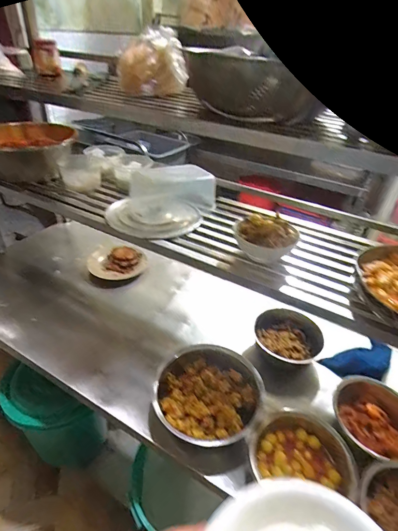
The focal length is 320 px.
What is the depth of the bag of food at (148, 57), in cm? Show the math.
Edges: (116, 67), (187, 68)
Actual span ≈ 16.0 cm
Span in pixels = √((187 − 116)² + (68 − 67)²) = 71 px
Distance = focal length × actual span ÷ span in pixels = 320 × 16.0 ÷ 71 = 72.1 cm
